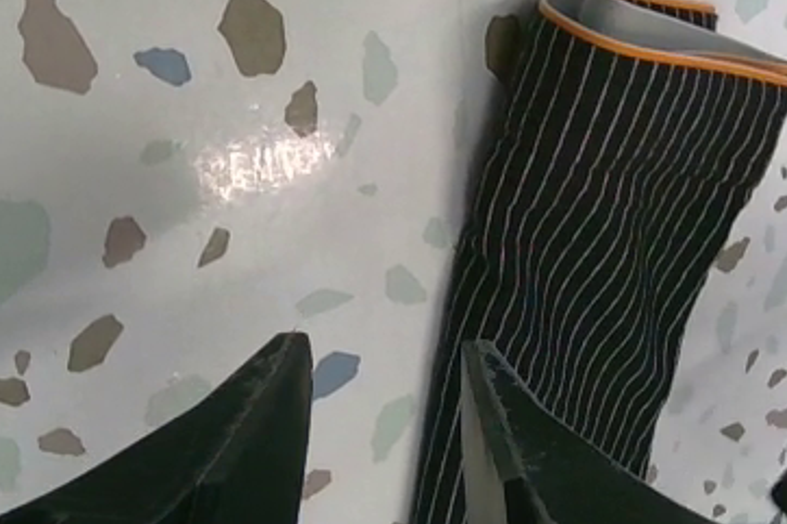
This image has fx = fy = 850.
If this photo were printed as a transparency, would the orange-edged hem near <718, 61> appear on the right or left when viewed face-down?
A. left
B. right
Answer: A.
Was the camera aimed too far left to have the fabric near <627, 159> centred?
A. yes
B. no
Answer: A.
